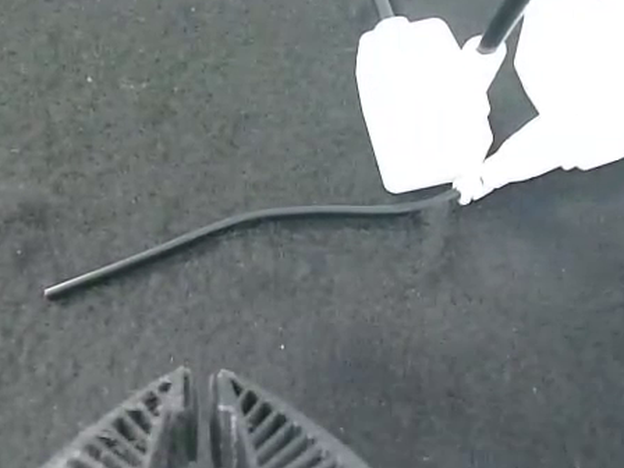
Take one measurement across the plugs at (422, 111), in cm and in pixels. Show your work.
Real size ≈ 5.1 cm
Edges: (410, 191), (437, 18)
Apparent size = √((437 - 410)² + (191 - 18)²) = 175 px
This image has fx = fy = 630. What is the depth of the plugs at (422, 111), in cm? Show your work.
Distance from the camera = focal length × real size / apparent size = 630 × 5.1 / 175 = 18.4 cm
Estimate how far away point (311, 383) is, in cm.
17.4
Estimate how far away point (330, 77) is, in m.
0.213
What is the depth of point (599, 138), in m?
0.185
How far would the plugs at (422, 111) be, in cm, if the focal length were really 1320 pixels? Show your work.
Distance from the camera = focal length × real size / apparent size = 1320 × 5.1 / 175 = 38.5 cm
